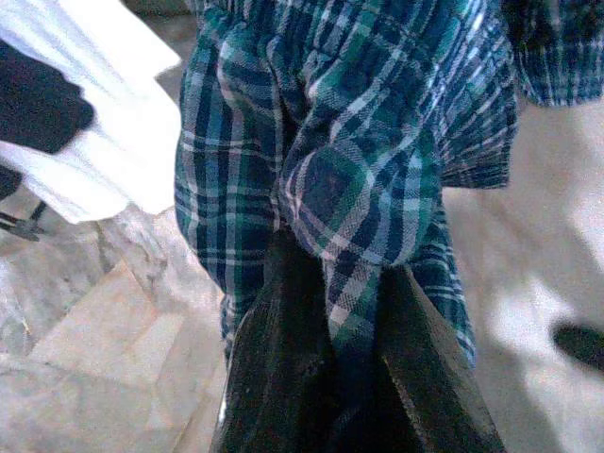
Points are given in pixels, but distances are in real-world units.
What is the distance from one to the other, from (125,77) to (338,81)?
0.689 metres

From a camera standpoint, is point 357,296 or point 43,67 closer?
point 357,296

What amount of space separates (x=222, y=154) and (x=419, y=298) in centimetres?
6.8

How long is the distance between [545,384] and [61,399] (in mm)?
960

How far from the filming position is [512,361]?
0.625 m

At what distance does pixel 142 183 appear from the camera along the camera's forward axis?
82.6cm

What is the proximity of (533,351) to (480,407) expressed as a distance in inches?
27.42

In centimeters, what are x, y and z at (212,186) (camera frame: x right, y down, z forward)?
(-2.6, -1.1, 11.1)

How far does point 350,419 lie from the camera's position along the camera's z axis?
6.1cm

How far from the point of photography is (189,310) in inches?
32.72

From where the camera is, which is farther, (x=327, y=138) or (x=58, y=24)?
(x=58, y=24)

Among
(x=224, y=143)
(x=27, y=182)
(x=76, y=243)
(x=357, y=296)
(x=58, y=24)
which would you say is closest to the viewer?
(x=357, y=296)

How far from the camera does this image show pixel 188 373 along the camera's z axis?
78.0 centimetres

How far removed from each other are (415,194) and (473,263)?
704 millimetres

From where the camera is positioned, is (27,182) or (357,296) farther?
(27,182)

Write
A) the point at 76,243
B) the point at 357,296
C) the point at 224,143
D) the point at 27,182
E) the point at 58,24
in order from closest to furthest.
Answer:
the point at 357,296 → the point at 224,143 → the point at 58,24 → the point at 27,182 → the point at 76,243

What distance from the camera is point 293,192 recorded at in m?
0.066

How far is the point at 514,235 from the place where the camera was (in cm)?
70.5

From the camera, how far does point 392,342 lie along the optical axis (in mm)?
59

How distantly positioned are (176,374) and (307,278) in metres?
0.822

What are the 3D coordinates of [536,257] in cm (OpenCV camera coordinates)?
(42.0, 5.9, 68.0)

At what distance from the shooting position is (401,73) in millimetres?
77

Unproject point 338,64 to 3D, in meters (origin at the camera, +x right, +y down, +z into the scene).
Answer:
(0.007, -0.032, 0.076)
